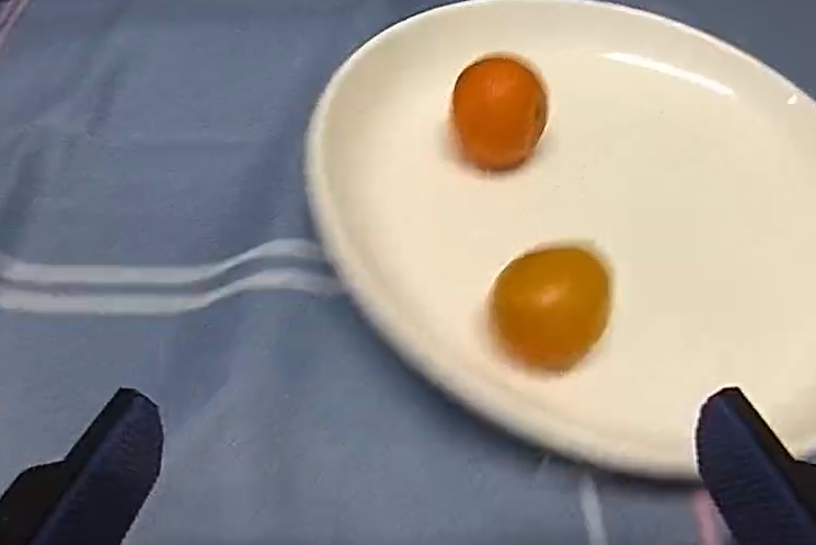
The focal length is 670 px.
Move the white plate seen at (756,259), not the camera: which way, horizontally, gets it centred in the image?
left

Is the white plate seen at (756,259) positioned on the right or on the left of the orange mandarin, as seen in the image?
right

is the white plate seen at (756,259) left or right of the yellow-orange fruit seen at (550,305) in this picture?
right

